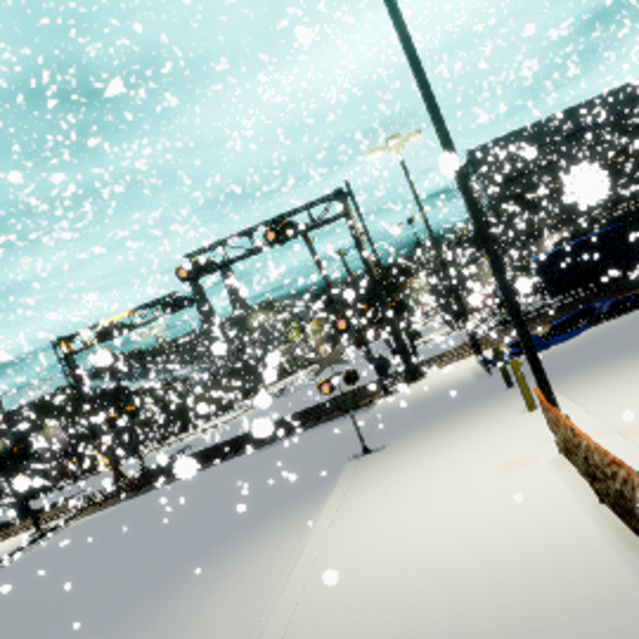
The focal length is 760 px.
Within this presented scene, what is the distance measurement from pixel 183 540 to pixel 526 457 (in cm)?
1020

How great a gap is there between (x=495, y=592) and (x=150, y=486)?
2969 centimetres

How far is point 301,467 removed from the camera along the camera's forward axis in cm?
2318

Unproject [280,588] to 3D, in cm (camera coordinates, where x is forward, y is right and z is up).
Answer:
(1151, -55, -412)

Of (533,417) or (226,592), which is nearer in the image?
(226,592)

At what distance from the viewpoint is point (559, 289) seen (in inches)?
1217

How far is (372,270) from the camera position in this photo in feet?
106

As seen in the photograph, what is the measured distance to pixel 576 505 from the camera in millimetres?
9100

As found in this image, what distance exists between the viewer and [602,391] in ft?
51.4

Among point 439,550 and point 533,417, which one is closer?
point 439,550

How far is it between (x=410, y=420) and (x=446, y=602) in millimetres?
13965

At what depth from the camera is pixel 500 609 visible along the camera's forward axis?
23.4ft

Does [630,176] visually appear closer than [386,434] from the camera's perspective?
No

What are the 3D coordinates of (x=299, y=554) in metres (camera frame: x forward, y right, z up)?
(12.92, -0.30, -4.06)

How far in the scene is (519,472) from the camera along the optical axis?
11.6 metres

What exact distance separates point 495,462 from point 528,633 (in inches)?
256

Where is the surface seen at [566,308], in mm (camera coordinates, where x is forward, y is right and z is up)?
(36753, 12354, 461)

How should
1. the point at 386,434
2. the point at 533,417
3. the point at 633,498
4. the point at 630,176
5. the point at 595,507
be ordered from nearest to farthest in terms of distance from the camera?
the point at 633,498 → the point at 595,507 → the point at 533,417 → the point at 386,434 → the point at 630,176

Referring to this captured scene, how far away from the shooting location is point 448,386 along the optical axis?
84.6 ft

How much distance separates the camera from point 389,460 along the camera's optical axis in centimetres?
1700

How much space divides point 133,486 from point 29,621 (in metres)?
20.9

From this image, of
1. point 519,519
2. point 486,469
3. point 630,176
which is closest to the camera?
point 519,519

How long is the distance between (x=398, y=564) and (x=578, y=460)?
2658 mm
